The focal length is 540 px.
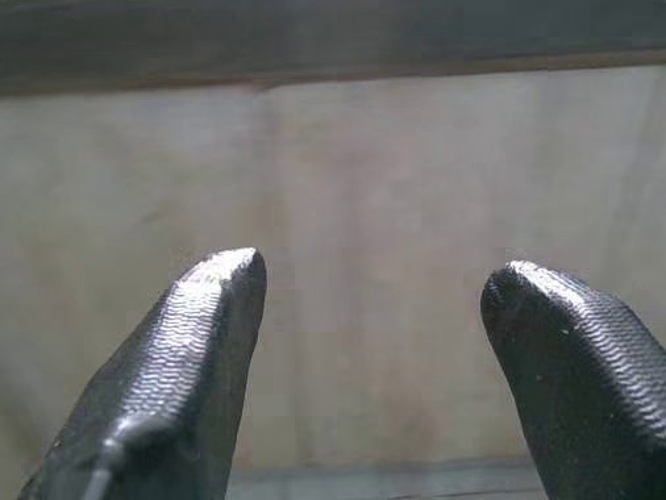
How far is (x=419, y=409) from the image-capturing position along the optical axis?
0.824 m

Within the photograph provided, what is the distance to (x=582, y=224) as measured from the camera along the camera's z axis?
58.5cm

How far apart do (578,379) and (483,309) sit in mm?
36

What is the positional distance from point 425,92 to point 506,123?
3.34 inches

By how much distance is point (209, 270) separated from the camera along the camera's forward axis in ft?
0.280

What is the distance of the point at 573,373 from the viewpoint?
0.237 ft

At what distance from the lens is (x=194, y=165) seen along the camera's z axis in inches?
21.04

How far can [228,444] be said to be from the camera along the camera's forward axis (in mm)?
76

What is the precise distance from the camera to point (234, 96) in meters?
0.485

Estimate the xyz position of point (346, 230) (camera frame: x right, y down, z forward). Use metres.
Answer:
(0.015, -0.020, 0.587)

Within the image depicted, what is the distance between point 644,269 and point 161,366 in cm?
68.7

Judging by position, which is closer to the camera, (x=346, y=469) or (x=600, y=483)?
(x=600, y=483)

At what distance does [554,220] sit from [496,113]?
0.508 feet

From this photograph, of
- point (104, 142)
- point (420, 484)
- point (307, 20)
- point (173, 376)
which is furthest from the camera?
point (420, 484)

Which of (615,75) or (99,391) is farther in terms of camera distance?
(615,75)

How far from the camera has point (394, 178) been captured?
0.542 m

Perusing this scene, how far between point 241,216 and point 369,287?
0.575 ft

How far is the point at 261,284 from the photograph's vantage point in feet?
0.333

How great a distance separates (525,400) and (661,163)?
0.551 meters

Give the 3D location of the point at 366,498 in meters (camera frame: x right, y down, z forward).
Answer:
(0.055, 0.404, 0.894)

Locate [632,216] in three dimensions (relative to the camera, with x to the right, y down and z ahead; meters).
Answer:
(0.325, -0.036, 0.578)

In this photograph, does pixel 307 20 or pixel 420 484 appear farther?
pixel 420 484

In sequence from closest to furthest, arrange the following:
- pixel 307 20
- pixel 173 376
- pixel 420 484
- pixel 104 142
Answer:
pixel 173 376
pixel 307 20
pixel 104 142
pixel 420 484
